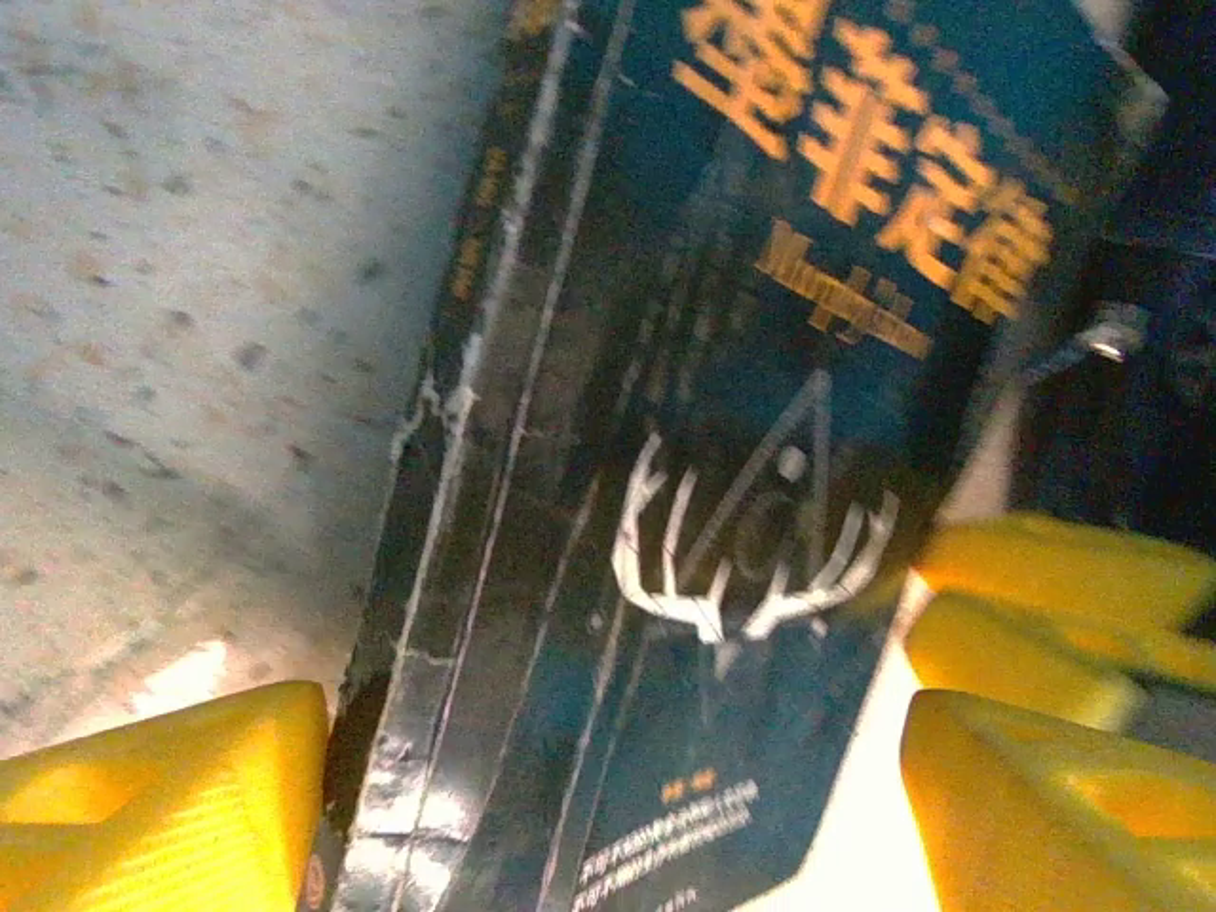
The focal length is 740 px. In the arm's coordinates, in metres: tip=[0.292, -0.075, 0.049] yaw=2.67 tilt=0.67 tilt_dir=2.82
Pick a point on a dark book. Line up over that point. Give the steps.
Dark book: pixel (760, 475)
Where the gripper would land: (548, 662)
Offset right in the image: about 0.047 m
Offset up in the image: about 0.016 m
Image right, in the arm's axes = (cos(yaw), sin(yaw)) = (cos(2.67), sin(2.67)) = (-0.891, 0.454)
Image up, in the arm's axes = (-sin(yaw), cos(yaw)) = (-0.454, -0.891)
Move = offset right * image right + offset up * image up = 0.047 * (-0.891, 0.454) + 0.016 * (-0.454, -0.891) = (-0.049, 0.007) m
Target = tip + move = (0.292, -0.075) + (-0.049, 0.007) = (0.243, -0.068) m
Length of the move = sqrt((-0.049)^2 + 0.007^2) = 0.049 m
Lined up before moving (within 0.02 m)? 0.049 >= 0.02, so no
